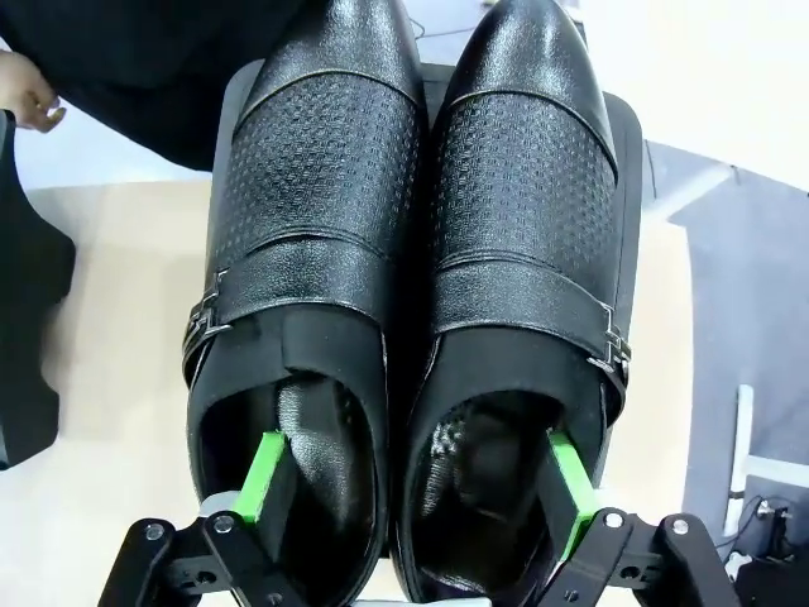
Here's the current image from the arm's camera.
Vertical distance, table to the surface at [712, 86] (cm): 0
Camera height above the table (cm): 30
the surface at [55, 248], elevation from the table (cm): 3
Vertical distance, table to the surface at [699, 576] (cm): 22
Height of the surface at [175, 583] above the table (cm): 21
